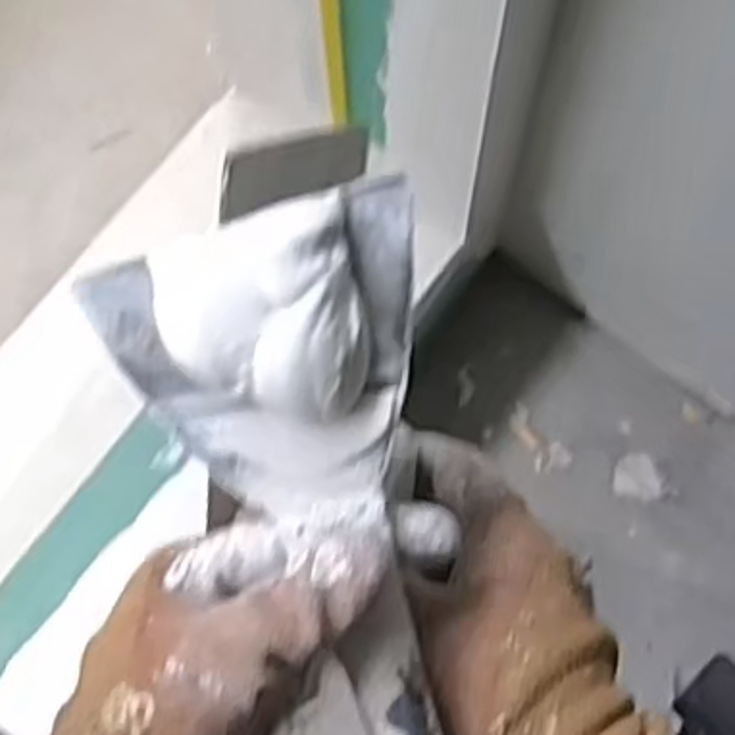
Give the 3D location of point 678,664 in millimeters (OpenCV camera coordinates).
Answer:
(423, 403, 1552)

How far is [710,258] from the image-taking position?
5.109 feet

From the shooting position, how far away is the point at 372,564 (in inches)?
15.00

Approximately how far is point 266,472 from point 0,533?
987 millimetres

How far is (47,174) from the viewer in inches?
68.93

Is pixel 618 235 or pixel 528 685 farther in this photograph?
pixel 618 235

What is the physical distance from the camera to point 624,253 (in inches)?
62.61

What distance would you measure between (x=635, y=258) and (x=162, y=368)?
129.0 centimetres

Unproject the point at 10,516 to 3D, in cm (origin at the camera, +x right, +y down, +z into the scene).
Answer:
(-40.6, 16.9, 129.5)

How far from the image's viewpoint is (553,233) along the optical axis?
1.592 meters

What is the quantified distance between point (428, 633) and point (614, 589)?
1211mm

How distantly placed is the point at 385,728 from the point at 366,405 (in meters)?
0.114

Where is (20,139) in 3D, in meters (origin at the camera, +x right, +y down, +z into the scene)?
(-0.550, -0.361, 1.765)

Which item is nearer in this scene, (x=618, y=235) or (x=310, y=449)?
(x=310, y=449)

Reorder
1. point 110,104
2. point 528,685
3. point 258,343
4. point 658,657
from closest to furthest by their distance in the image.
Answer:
point 258,343, point 528,685, point 658,657, point 110,104

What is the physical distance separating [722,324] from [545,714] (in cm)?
125.2

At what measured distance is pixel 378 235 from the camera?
0.382 metres

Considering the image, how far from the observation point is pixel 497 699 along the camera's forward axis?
1.368ft

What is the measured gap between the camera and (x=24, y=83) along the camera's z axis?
179.1 centimetres

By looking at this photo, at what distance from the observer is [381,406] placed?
1.277 ft

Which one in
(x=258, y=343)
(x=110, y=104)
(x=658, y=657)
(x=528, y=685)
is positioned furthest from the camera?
(x=110, y=104)

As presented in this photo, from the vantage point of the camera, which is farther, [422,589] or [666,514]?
[666,514]

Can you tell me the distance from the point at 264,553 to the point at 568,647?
0.120 meters
